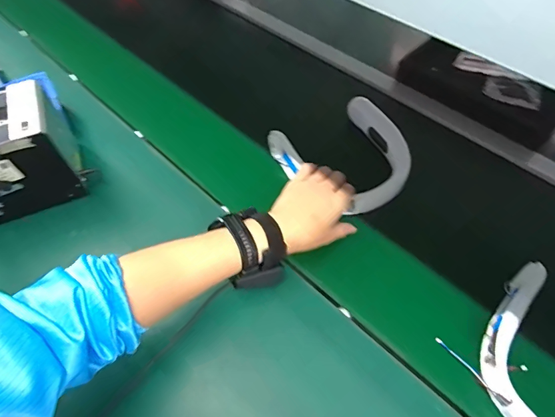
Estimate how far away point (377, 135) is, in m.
0.65
